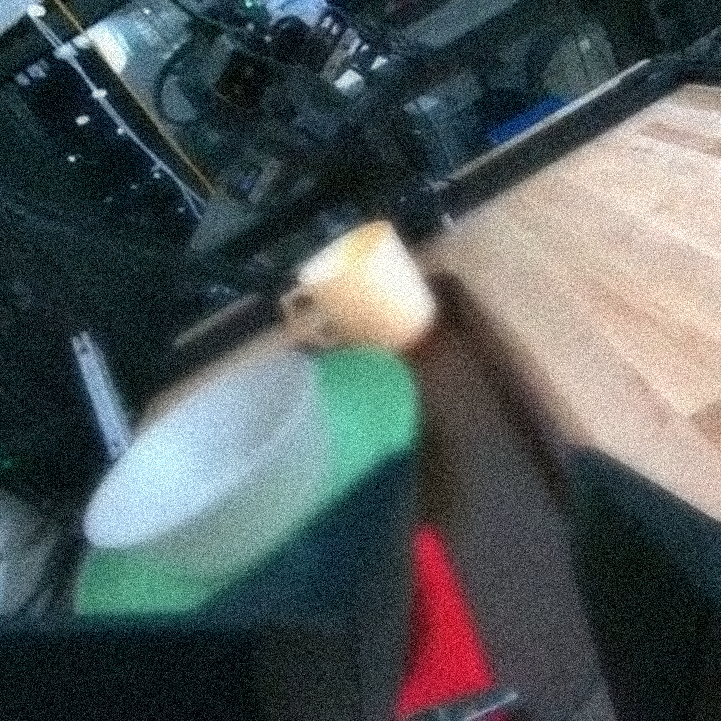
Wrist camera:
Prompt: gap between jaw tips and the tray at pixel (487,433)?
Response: 28.2cm

